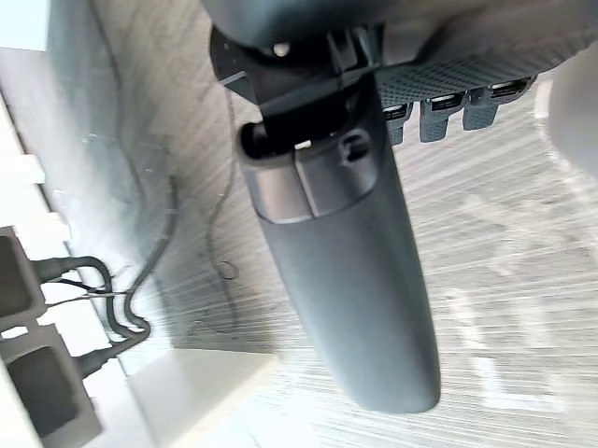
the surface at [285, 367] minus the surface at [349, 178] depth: 35 inches
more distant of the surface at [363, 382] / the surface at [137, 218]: the surface at [137, 218]
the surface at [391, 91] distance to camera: 3 inches
